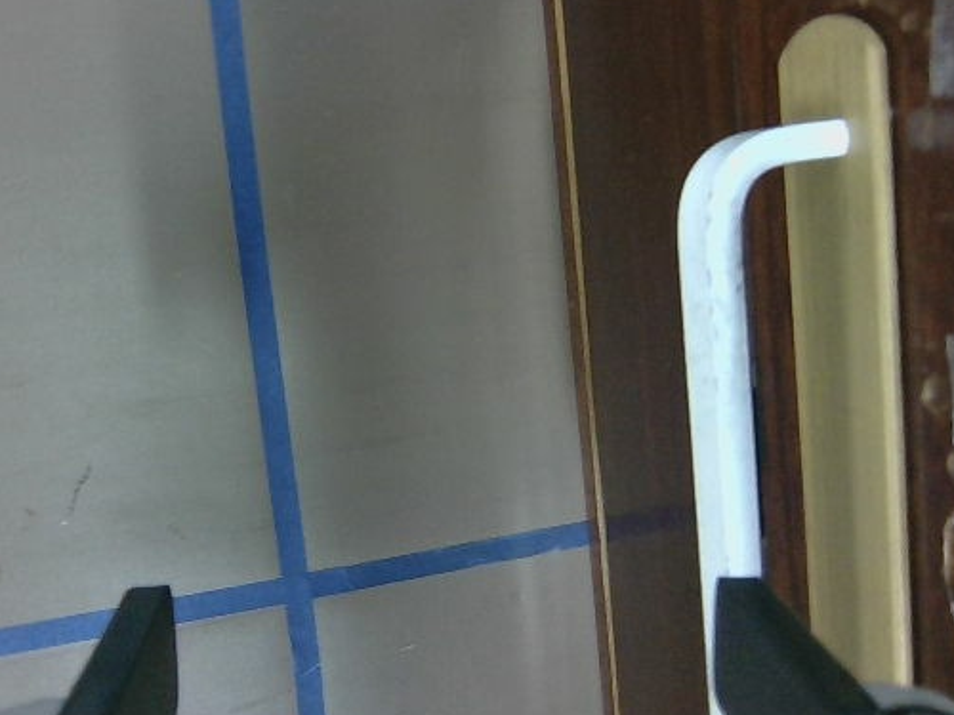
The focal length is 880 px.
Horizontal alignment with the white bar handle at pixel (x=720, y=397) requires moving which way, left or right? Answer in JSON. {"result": "right"}
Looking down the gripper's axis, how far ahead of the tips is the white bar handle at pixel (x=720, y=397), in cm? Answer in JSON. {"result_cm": 2.6}
